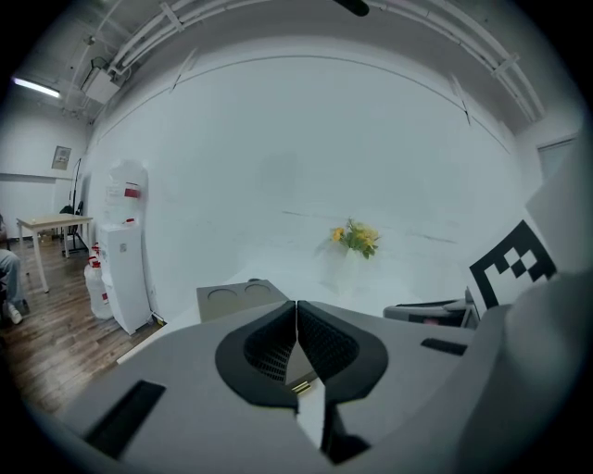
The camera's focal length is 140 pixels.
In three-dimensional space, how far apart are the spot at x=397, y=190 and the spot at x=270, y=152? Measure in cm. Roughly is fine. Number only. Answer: 63
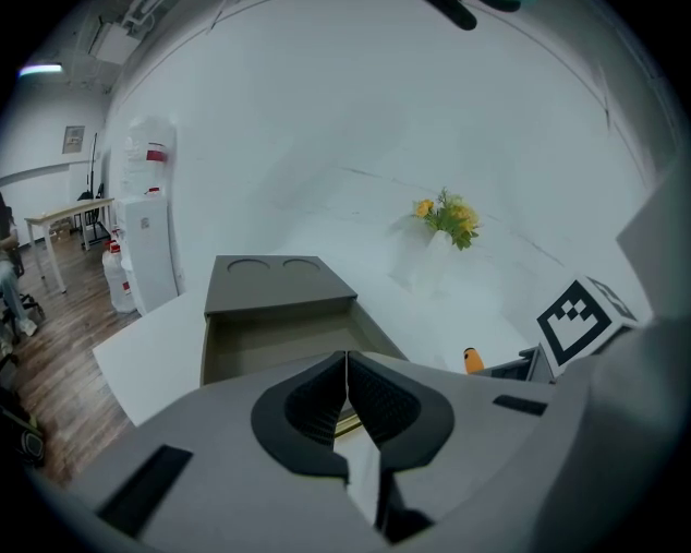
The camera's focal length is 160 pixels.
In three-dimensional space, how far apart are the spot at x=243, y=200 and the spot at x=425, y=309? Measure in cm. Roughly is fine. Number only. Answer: 77
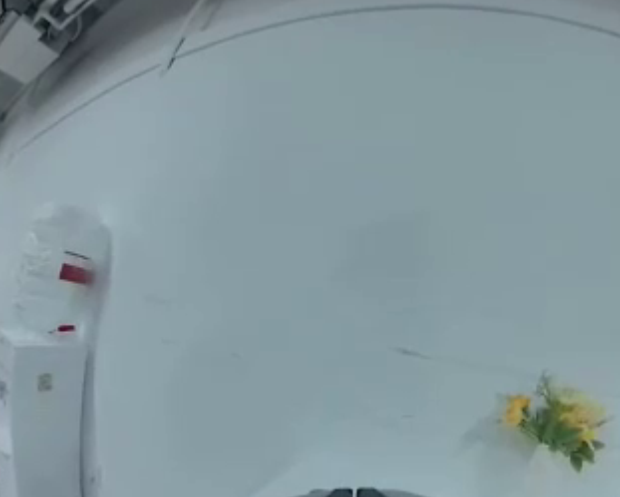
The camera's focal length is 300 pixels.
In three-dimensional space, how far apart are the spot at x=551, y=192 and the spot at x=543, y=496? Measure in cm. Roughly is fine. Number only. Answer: 60
